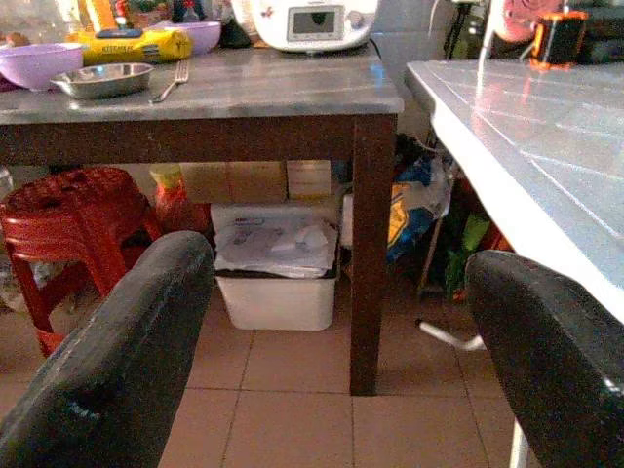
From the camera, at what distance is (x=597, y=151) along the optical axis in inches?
13.62

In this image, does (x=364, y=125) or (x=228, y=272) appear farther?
(x=228, y=272)

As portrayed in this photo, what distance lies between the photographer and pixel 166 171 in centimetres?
117.6

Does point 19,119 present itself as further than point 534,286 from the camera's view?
Yes

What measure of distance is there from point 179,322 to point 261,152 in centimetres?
53.9

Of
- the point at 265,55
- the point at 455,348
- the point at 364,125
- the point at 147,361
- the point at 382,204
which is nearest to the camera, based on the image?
the point at 147,361

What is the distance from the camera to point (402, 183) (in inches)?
36.83

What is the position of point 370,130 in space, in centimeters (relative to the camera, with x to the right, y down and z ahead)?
(8.1, -14.4, 56.5)

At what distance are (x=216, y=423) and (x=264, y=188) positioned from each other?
24.10 inches

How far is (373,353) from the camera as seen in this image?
84.4 cm

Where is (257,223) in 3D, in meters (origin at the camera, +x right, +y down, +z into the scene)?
(-0.160, -0.021, 1.118)

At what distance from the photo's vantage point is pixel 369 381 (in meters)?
0.901

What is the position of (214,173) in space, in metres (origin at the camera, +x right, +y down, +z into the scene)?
(-0.278, -0.163, 1.107)

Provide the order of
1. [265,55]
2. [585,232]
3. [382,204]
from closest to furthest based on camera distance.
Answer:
[585,232], [382,204], [265,55]

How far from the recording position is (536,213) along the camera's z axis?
0.884 feet

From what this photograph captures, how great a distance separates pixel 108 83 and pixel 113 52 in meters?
0.305

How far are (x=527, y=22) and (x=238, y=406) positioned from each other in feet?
3.291

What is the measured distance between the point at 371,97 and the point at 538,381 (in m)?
0.515

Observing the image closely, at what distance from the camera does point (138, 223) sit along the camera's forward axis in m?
0.969

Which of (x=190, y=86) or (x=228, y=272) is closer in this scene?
(x=190, y=86)

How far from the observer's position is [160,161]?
0.616 metres

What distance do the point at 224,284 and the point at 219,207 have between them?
0.248 m

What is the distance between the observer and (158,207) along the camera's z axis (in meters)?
1.224
